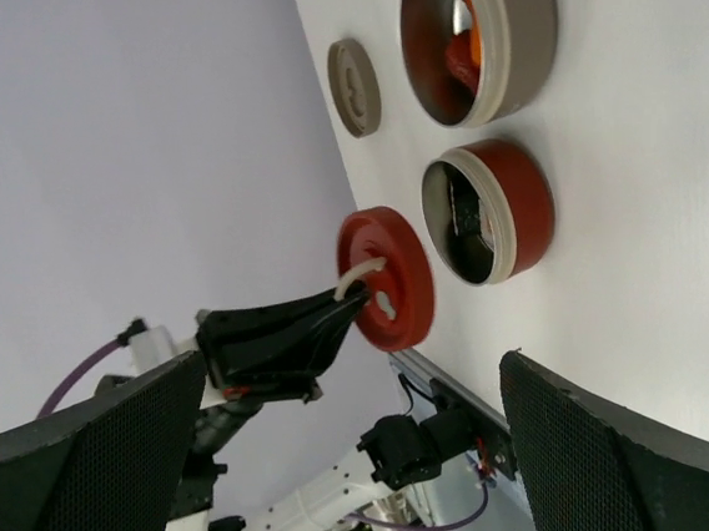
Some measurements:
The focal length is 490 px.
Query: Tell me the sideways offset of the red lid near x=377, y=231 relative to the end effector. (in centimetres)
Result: right by 1.6 centimetres
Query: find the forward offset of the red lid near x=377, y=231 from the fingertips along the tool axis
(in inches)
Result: approx. 7.2 inches
